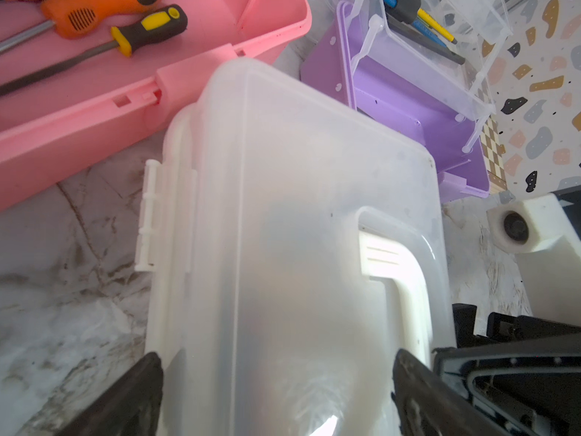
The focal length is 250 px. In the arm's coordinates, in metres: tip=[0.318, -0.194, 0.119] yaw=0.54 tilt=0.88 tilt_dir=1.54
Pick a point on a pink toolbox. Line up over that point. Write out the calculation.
Pink toolbox: at (7, 147)
Spot straight below the gripper: (198, 328)
Error right in the picture ~ -0.096 m
Error up in the picture ~ 0.075 m
Picture right, in the arm's axes = (cos(yaw), sin(yaw)) = (cos(0.54), sin(0.54)) = (0.858, 0.514)
Picture up, in the arm's axes = (-sin(yaw), cos(yaw)) = (-0.514, 0.858)
Move = error right * picture right + error up * picture up = -0.096 * (0.858, 0.514) + 0.075 * (-0.514, 0.858) = (-0.121, 0.015) m
Target = tip + move = (0.318, -0.194) + (-0.121, 0.015) = (0.197, -0.179) m
Length of the move = sqrt((-0.121)**2 + 0.015**2) = 0.122 m
Lined up already (within 0.02 m)? 0.122 >= 0.02, so no
